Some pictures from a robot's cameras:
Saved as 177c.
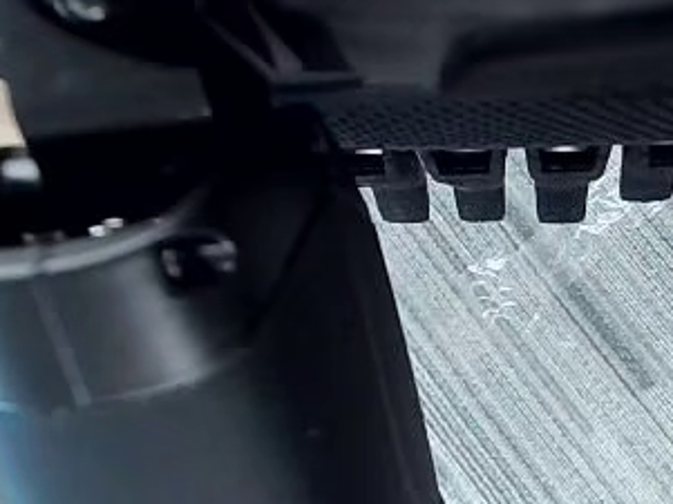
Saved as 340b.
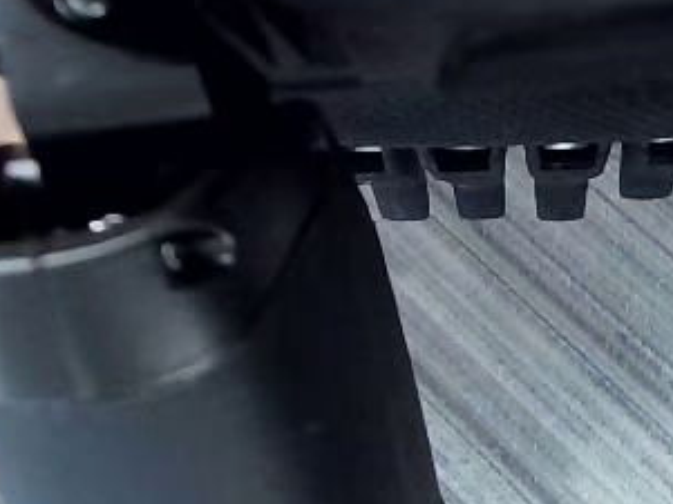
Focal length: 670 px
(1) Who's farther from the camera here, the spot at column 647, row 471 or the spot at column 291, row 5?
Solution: The spot at column 647, row 471.
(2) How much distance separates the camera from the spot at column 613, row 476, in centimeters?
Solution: 54.4cm.
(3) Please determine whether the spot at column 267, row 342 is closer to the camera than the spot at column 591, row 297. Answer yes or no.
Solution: Yes.
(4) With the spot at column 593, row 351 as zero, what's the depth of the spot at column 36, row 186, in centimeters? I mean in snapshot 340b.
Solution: -50.8cm.
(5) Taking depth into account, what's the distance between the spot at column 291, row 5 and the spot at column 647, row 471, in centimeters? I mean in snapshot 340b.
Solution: 58.8cm.
